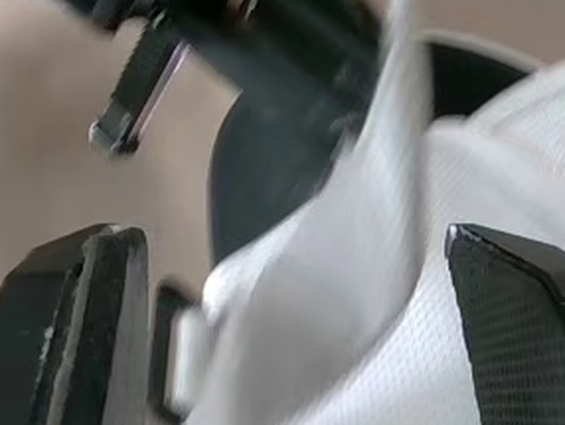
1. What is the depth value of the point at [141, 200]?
23.4 centimeters
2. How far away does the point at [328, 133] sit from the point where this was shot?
15.5 centimeters
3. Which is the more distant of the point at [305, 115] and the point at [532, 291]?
the point at [305, 115]
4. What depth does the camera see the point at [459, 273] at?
10.6 centimeters
